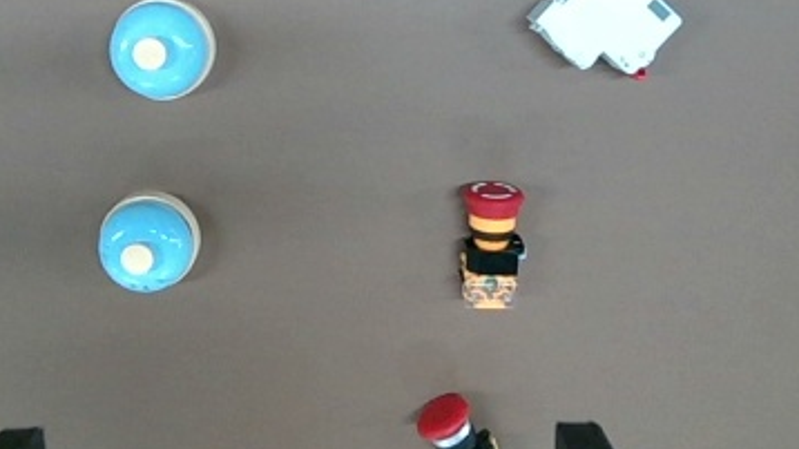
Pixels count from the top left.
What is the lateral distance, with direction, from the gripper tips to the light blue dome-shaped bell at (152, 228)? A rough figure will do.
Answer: Left: 0.11 meters.
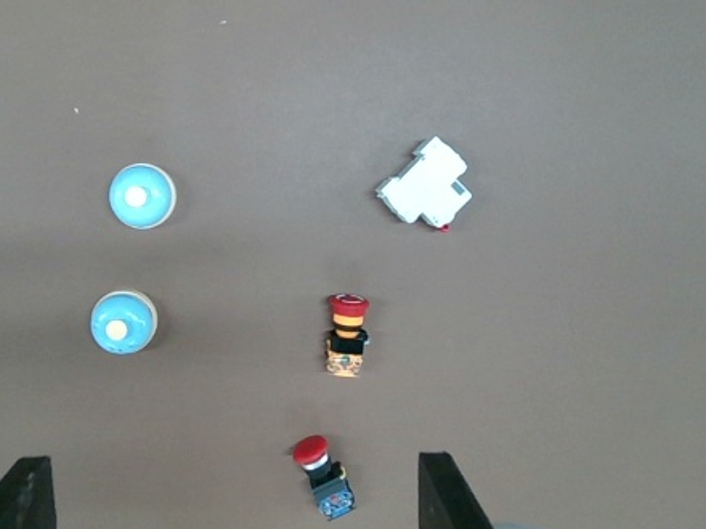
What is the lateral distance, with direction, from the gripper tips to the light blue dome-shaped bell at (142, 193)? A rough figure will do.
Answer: Left: 0.11 meters.
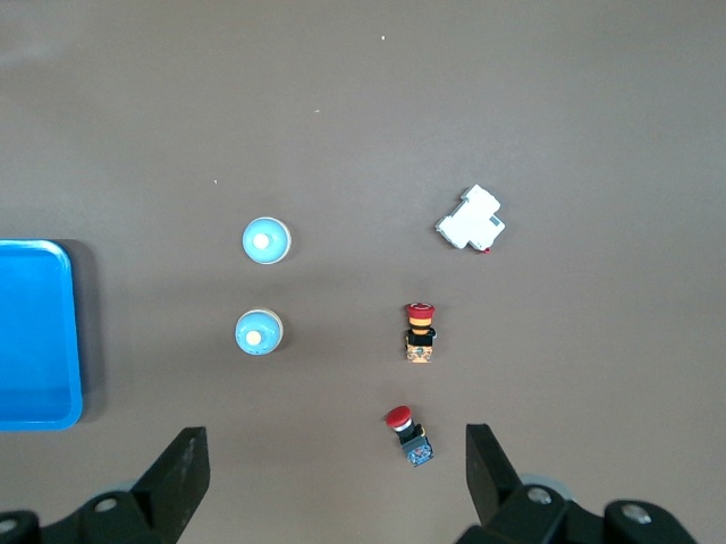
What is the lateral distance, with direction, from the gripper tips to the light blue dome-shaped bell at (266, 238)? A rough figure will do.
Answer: Left: 0.11 meters.
